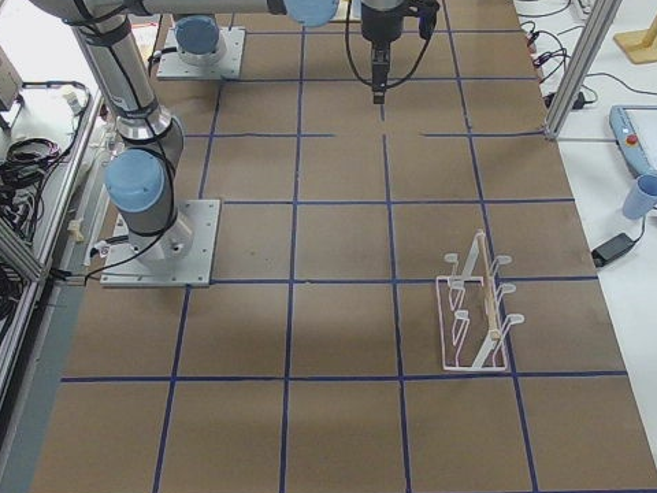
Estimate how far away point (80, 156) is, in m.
2.29
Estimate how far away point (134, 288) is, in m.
1.18
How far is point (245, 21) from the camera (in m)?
1.69
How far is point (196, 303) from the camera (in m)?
1.15
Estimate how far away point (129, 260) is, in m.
1.19
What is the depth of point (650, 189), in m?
1.31
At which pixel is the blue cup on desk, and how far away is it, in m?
(646, 189), 1.301 m
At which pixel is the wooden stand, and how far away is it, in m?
(639, 47), 1.711 m
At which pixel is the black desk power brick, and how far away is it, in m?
(616, 245), 1.292 m
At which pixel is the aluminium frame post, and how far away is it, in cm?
(605, 11), 110.1 cm
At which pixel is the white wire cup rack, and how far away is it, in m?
(474, 329), 1.115 m
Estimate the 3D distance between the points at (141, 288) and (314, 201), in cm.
47.1
